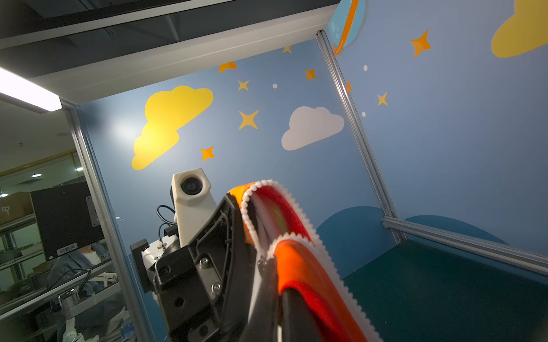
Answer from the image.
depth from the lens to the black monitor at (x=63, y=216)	27.1 in
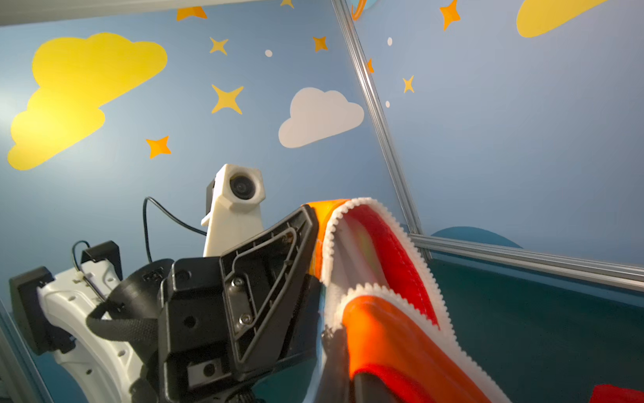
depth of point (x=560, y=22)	15.7 in
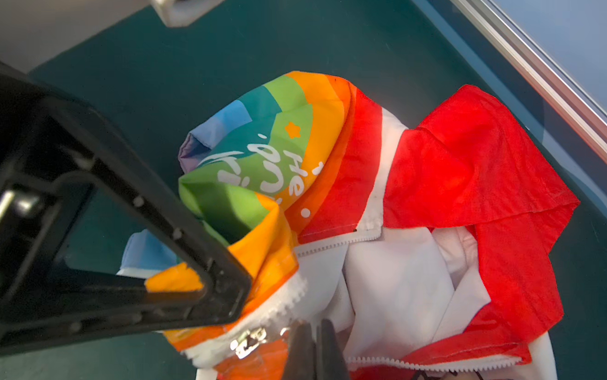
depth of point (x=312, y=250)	10.2 in
